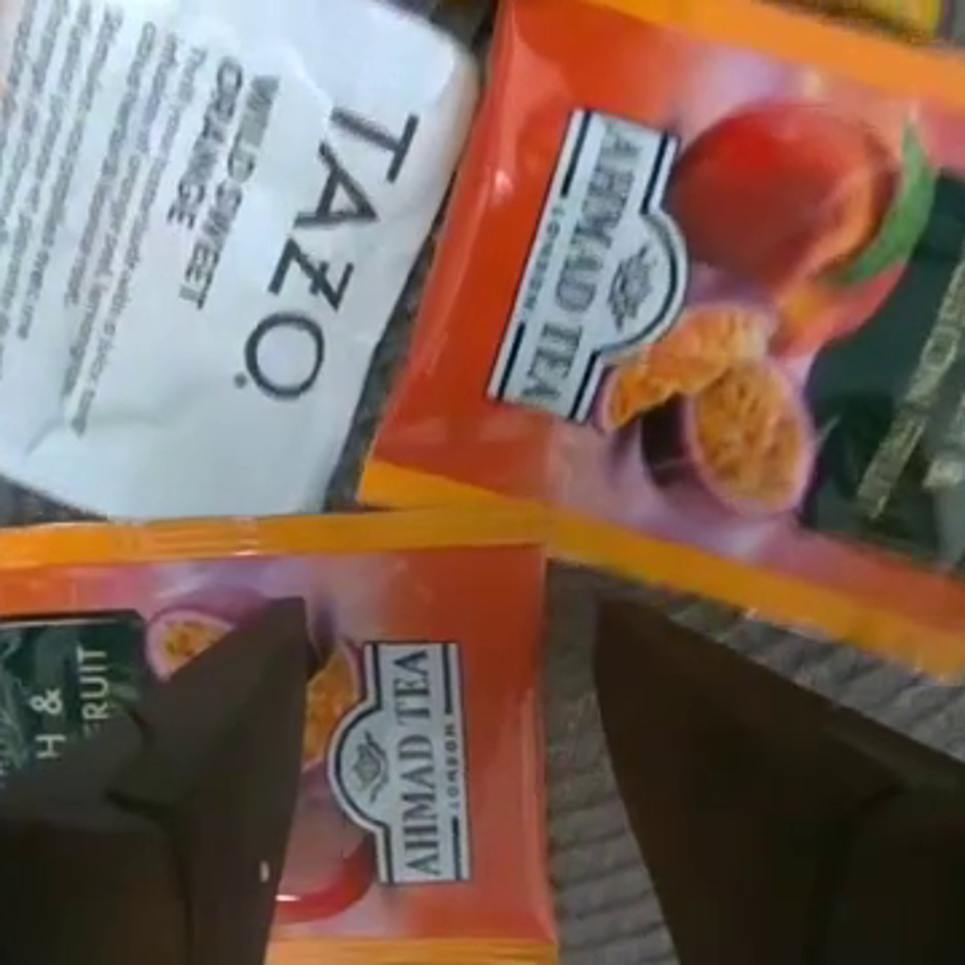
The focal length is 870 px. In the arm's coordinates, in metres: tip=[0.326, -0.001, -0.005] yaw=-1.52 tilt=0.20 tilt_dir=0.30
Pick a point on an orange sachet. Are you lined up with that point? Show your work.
Orange sachet: at (331, 738)
Spot straight below the gripper: (462, 635)
Gap right in the image ~ -0.017 m
Gap up in the image ~ -0.014 m
Image right, in the arm's axes = (cos(yaw), sin(yaw)) = (cos(-1.52), sin(-1.52)) = (0.051, -0.999)
Image up, in the arm's axes = (-sin(yaw), cos(yaw)) = (0.999, 0.051)
Move = gap right * image right + gap up * image up = -0.017 * (0.051, -0.999) + (-0.014) * (0.999, 0.051) = (-0.015, 0.016) m
Target = tip + move = (0.326, -0.001) + (-0.015, 0.016) = (0.311, 0.015) m
Length of the move = sqrt((-0.015)**2 + 0.016**2) = 0.022 m
Lined up (within 0.02 m)? 0.022 >= 0.02, so no
